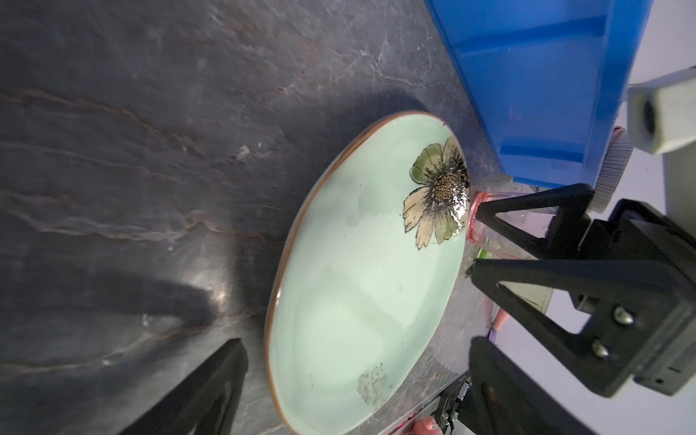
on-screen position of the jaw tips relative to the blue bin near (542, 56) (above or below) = Below.
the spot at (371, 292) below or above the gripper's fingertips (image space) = Above.
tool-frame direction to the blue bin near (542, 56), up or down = Up.
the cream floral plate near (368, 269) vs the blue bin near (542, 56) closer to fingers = The cream floral plate.
